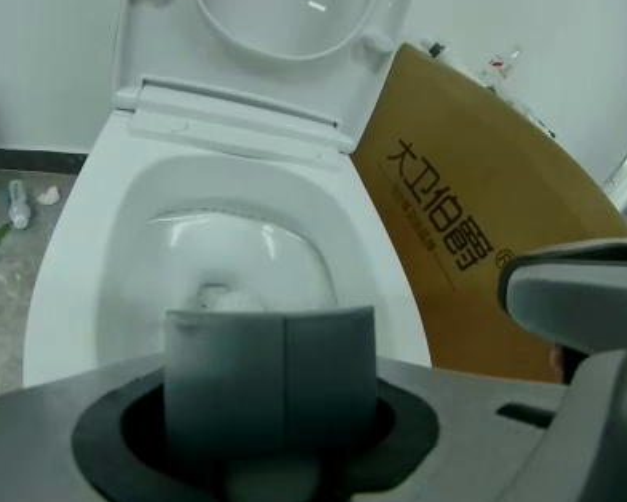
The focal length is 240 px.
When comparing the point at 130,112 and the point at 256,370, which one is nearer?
the point at 256,370

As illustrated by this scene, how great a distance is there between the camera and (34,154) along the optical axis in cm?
41.3

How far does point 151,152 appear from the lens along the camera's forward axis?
0.717 ft

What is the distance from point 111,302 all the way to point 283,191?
0.864 ft

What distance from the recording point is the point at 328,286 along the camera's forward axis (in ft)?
1.134

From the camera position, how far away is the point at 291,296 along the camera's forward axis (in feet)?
1.274

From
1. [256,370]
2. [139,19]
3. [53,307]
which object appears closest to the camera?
[256,370]

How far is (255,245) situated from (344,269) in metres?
0.170

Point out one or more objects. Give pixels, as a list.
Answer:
- pale handle (274,480)

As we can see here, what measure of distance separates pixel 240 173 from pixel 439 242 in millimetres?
415

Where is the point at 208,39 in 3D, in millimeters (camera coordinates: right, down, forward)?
(-113, -259, 210)

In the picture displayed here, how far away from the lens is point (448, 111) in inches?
18.24

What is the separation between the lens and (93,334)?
4.30 inches

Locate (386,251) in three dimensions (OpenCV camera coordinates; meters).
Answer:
(0.088, 0.001, 0.300)

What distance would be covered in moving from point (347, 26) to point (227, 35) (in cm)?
17.4

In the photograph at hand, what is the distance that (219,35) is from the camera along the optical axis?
0.677 ft

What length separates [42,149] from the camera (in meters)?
0.419

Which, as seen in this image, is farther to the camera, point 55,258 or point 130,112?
point 130,112
